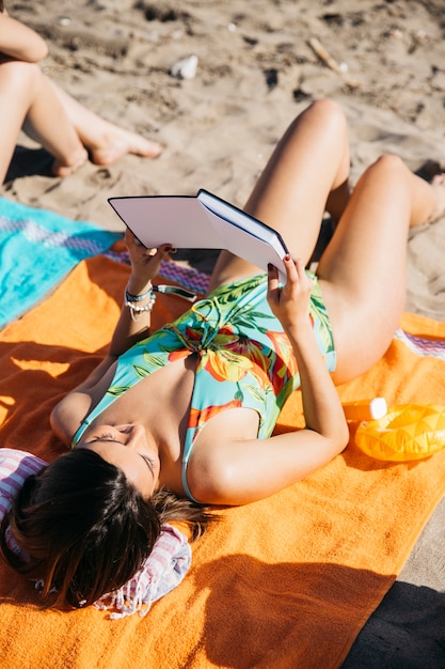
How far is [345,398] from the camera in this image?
10.4ft

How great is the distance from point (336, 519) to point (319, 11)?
498cm

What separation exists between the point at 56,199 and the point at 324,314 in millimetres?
2164

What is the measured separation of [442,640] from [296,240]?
1.70 meters

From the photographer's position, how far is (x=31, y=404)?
3.11 m

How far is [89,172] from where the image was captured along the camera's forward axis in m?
4.61

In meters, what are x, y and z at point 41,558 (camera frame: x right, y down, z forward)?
(-0.53, 0.65, 2.15)

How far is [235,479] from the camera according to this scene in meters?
2.42

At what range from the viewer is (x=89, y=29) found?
19.8ft

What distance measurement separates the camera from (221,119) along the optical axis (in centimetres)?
511

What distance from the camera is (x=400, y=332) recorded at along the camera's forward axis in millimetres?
3426

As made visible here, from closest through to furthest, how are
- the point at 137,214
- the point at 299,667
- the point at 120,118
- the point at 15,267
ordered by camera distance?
the point at 299,667 → the point at 137,214 → the point at 15,267 → the point at 120,118

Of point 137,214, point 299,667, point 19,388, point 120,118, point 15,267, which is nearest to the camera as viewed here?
point 299,667

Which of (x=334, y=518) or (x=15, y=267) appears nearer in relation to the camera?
(x=334, y=518)

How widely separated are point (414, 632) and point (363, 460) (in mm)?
753

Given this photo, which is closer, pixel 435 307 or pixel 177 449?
pixel 177 449

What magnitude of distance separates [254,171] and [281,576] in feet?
9.05

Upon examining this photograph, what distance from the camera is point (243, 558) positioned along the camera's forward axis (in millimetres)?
2510

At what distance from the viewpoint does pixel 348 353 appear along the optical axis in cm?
306

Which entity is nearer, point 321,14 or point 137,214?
point 137,214

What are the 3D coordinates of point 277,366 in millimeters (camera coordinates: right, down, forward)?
(209, 119, 2773)

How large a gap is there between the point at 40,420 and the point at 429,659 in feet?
5.68

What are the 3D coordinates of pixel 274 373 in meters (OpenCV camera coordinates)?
(0.20, 0.15, 2.76)
